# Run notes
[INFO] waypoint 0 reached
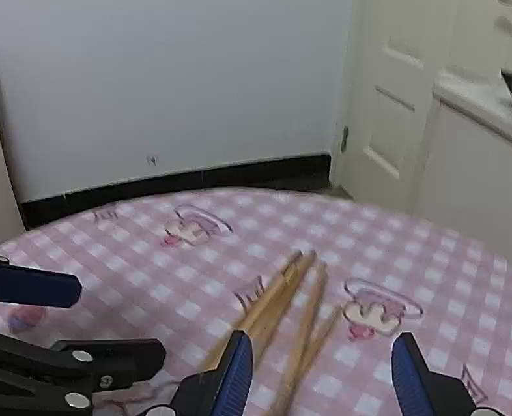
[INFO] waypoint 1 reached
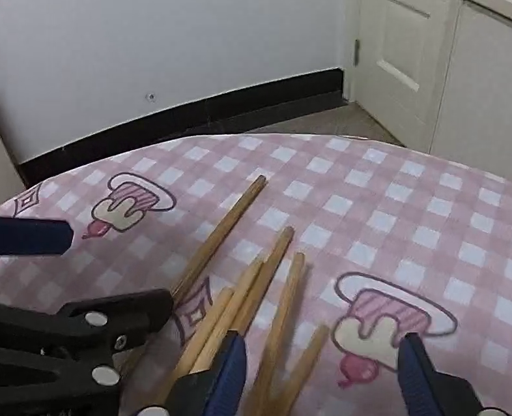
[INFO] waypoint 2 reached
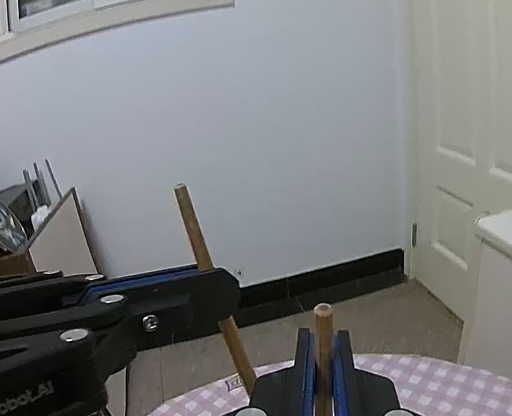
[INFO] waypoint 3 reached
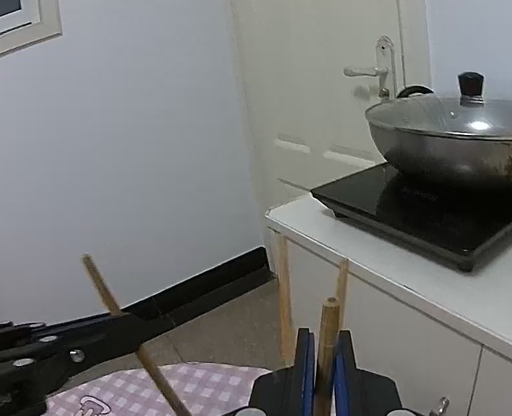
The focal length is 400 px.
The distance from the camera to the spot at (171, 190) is six feet.
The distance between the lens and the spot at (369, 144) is four feet.
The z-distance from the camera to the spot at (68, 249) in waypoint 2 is four feet.
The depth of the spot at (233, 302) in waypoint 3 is six feet.
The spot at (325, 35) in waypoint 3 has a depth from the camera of four feet.
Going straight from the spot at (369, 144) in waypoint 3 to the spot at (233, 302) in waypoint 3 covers three feet.
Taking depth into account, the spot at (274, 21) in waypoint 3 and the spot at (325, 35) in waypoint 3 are one foot apart.
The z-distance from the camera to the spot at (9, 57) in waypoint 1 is four feet.
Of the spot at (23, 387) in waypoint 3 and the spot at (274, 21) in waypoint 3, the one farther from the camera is the spot at (274, 21) in waypoint 3.
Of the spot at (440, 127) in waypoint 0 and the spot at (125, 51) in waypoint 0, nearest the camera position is the spot at (440, 127) in waypoint 0.
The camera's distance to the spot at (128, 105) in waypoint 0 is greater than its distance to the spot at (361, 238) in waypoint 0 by four feet.
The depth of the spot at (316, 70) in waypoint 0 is five feet.
